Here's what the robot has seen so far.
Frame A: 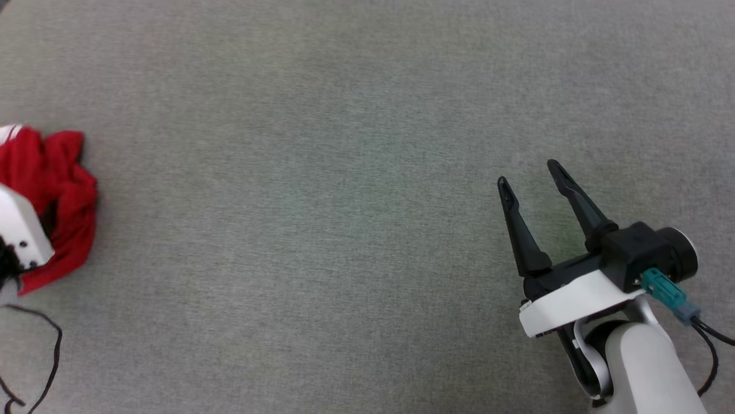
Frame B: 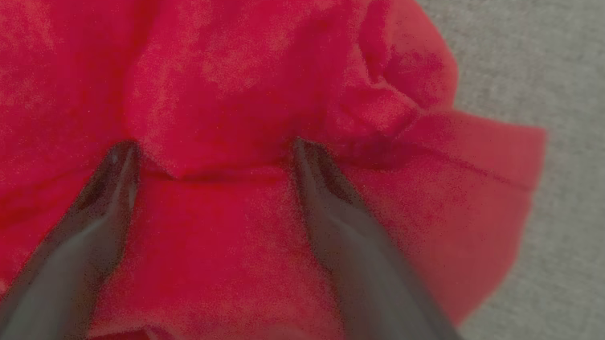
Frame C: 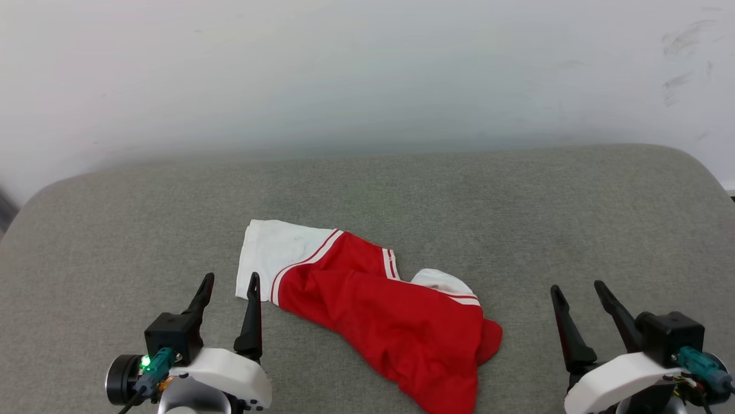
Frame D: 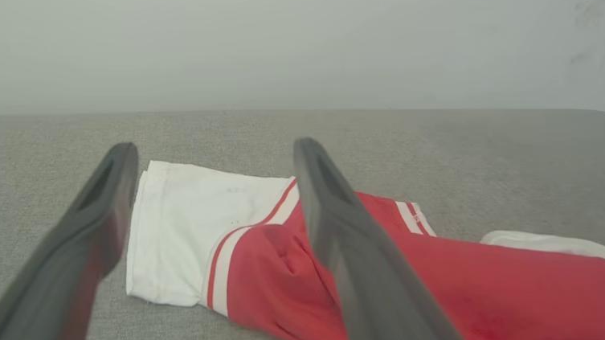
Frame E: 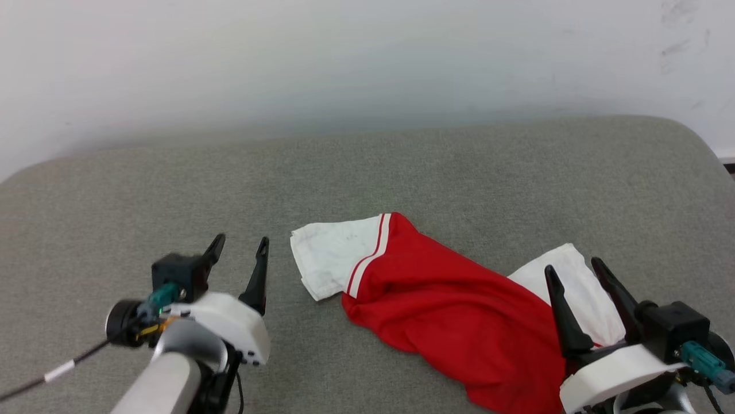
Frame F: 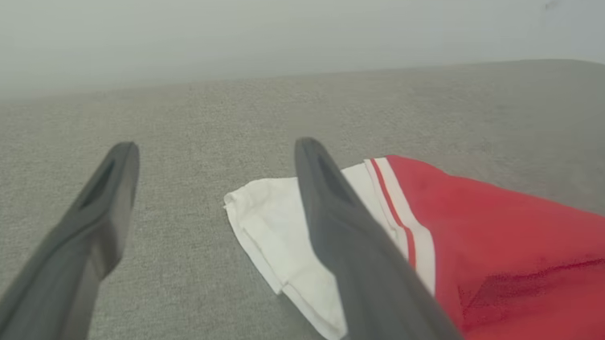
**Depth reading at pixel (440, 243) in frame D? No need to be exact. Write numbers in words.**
Two hundred fifty-nine millimetres

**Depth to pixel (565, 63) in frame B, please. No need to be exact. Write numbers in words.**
One hundred forty millimetres

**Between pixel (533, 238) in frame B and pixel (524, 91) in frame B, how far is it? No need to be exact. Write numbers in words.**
Forty-seven millimetres

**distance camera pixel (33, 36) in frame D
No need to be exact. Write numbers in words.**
Four hundred ninety-nine millimetres

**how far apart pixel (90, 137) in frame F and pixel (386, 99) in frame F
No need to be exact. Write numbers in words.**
Three hundred four millimetres

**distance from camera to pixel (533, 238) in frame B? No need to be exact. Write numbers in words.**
One hundred thirty-nine millimetres

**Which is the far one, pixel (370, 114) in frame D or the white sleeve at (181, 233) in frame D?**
Pixel (370, 114) in frame D

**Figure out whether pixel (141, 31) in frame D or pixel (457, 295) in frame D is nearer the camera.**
Pixel (457, 295) in frame D

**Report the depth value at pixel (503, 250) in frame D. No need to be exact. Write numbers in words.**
Two hundred fifty-four millimetres

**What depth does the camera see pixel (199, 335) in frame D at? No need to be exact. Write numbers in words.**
Two hundred thirty-three millimetres

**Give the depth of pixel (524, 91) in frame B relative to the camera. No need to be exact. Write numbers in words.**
One hundred thirty-nine millimetres

